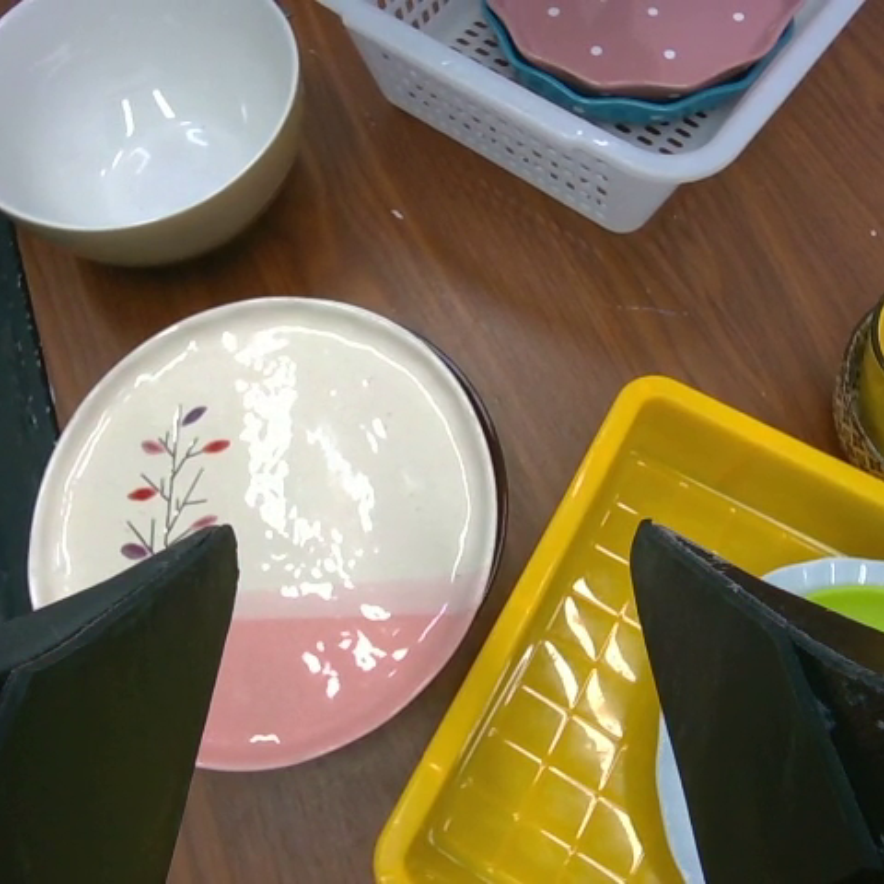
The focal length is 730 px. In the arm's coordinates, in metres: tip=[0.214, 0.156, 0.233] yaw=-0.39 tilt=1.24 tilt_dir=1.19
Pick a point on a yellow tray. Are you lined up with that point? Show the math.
Yellow tray: pixel (531, 790)
Going straight down, the gripper lands at: (450, 632)
Offset right in the image ≈ 0.034 m
Offset up in the image ≈ -0.063 m
Image right, in the arm's axes = (cos(yaw), sin(yaw)) = (cos(-0.39), sin(-0.39)) = (0.925, -0.380)
Image up, in the arm's axes = (-sin(yaw), cos(yaw)) = (0.380, 0.925)
Move = offset right × image right + offset up × image up = 0.034 × (0.925, -0.380) + (-0.063) × (0.380, 0.925) = (0.008, -0.071) m
New position = tip + move = (0.214, 0.156) + (0.008, -0.071) = (0.222, 0.085) m
Length of the move = √(0.008² + (-0.071)²) = 0.071 m
Lined up (within 0.02 m)? 0.071 ≥ 0.02, so no
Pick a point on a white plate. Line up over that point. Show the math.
White plate: pixel (299, 422)
Going straight down, the gripper lands at: (450, 632)
Offset right in the image ≈ -0.069 m
Offset up in the image ≈ 0.095 m
Image right, in the arm's axes = (cos(yaw), sin(yaw)) = (cos(-0.39), sin(-0.39)) = (0.925, -0.380)
Image up, in the arm's axes = (-sin(yaw), cos(yaw)) = (0.380, 0.925)
Move = offset right × image right + offset up × image up = -0.069 × (0.925, -0.380) + 0.095 × (0.380, 0.925) = (-0.028, 0.114) m
New position = tip + move = (0.214, 0.156) + (-0.028, 0.114) = (0.186, 0.270) m
Length of the move = √((-0.028)² + 0.114²) = 0.117 m
Lined up before moving (within 0.02 m)? 0.117 ≥ 0.02, so no
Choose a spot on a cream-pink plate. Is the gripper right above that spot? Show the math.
Cream-pink plate: pixel (614, 46)
Going straight down, the gripper lands at: (450, 632)
Offset right in the image ≈ 0.100 m
Offset up in the image ≈ 0.351 m
Image right, in the arm's axes = (cos(yaw), sin(yaw)) = (cos(-0.39), sin(-0.39)) = (0.925, -0.380)
Image up, in the arm's axes = (-sin(yaw), cos(yaw)) = (0.380, 0.925)
Move = offset right × image right + offset up × image up = 0.100 × (0.925, -0.380) + 0.351 × (0.380, 0.925) = (0.226, 0.287) m
New position = tip + move = (0.214, 0.156) + (0.226, 0.287) = (0.440, 0.443) m
Length of the move = √(0.226² + 0.287²) = 0.365 m
Lined up (within 0.02 m)? 0.365 ≥ 0.02, so no
